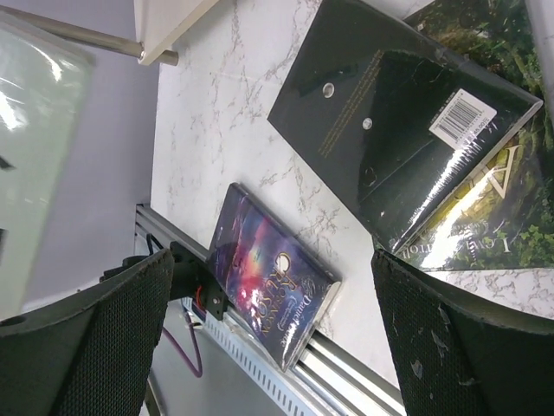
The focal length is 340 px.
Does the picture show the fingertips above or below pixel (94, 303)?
above
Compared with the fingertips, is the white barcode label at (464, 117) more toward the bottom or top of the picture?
top
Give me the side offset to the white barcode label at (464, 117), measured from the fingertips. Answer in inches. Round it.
right: 5 inches
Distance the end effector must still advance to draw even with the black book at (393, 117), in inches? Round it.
6 inches
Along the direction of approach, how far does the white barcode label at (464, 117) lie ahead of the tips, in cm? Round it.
12 centimetres
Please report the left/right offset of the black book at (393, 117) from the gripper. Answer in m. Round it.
right: 0.10 metres
